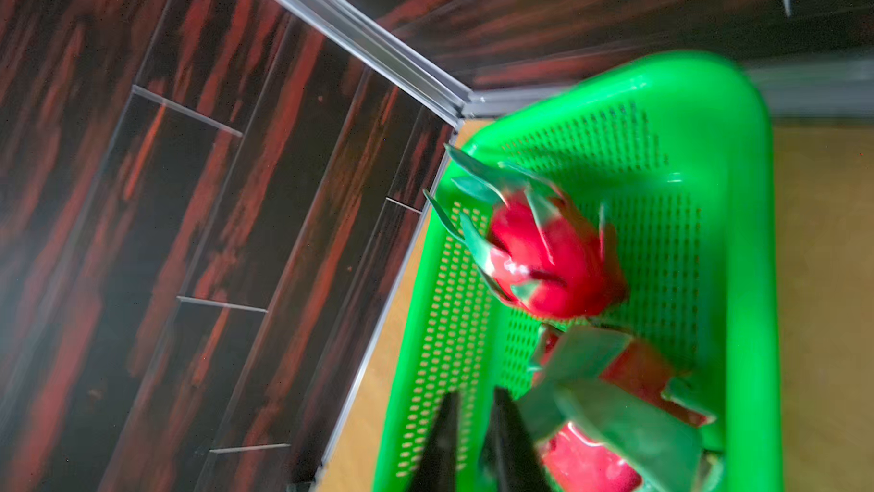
Along the gripper's pointing direction, the green basket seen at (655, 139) lies ahead of the fingertips by 0.18 m.
The lateral correction needed for the green basket is to the right.
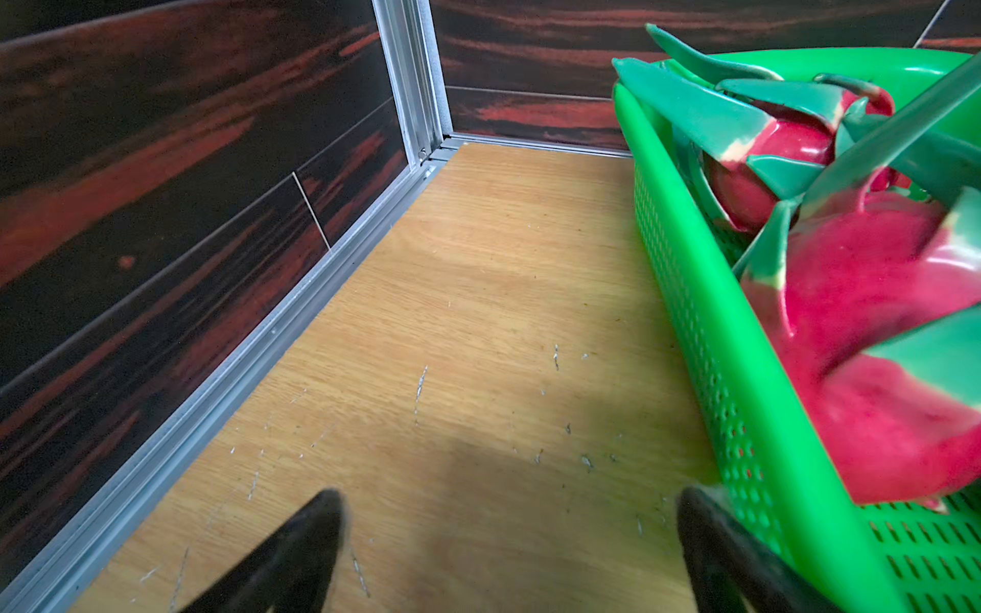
The lateral correction needed for the red skin seen at (901, 439) is to the right.
